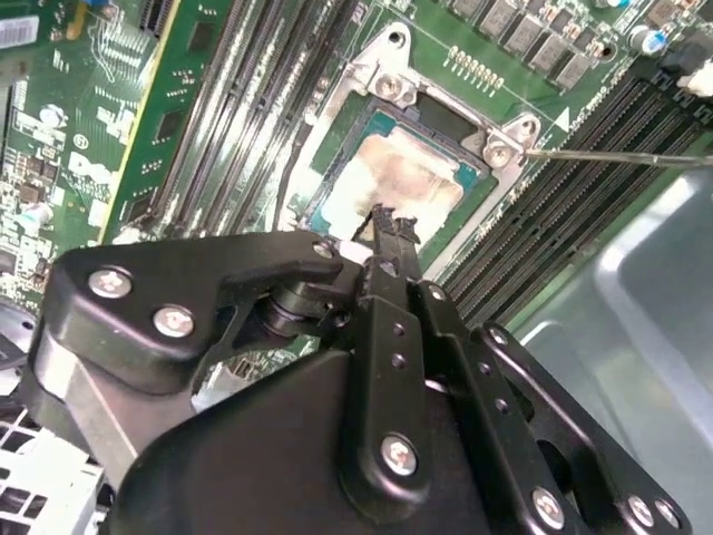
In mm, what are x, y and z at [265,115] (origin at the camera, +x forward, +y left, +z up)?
(154, 31, 52)

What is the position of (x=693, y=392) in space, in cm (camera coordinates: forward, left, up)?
(13.3, -10.3, -3.9)

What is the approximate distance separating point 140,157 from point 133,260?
7.6 cm

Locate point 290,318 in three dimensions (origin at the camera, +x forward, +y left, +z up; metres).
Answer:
(0.109, 0.016, -0.013)

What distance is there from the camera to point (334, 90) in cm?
15.0

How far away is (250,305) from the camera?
0.10 m

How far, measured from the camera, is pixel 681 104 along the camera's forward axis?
14.1cm

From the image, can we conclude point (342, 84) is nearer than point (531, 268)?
Yes

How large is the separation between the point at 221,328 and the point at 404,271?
0.206 ft

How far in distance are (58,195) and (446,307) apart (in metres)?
0.16

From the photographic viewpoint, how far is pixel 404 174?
0.523ft

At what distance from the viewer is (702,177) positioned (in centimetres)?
16.2

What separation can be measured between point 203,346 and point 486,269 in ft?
0.48

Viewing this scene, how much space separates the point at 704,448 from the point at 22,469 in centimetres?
28.6

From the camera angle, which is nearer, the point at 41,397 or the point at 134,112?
the point at 41,397

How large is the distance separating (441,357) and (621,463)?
0.04m

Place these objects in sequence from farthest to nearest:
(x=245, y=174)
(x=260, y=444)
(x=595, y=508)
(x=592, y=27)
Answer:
(x=245, y=174) > (x=592, y=27) > (x=595, y=508) > (x=260, y=444)

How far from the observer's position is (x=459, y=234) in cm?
18.1

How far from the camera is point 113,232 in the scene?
5.92 inches

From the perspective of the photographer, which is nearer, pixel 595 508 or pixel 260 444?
pixel 260 444

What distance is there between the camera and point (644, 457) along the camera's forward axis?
0.449 ft

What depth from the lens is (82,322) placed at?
0.06 meters

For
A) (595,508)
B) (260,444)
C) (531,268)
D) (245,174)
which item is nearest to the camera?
(260,444)
